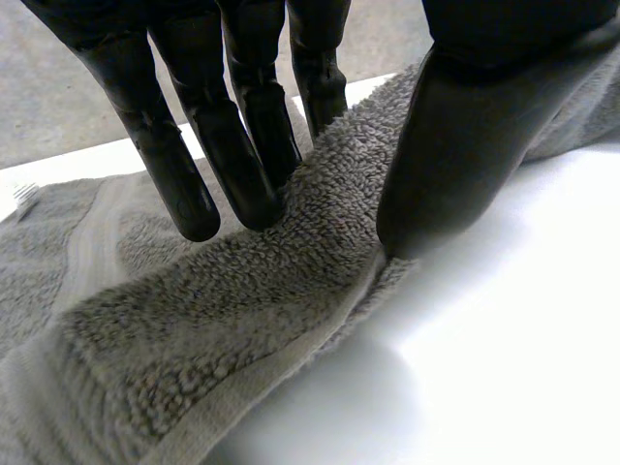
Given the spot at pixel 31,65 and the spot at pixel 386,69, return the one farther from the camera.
spot at pixel 386,69
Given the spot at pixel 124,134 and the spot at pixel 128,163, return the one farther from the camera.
spot at pixel 124,134
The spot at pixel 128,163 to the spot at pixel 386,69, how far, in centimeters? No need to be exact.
66
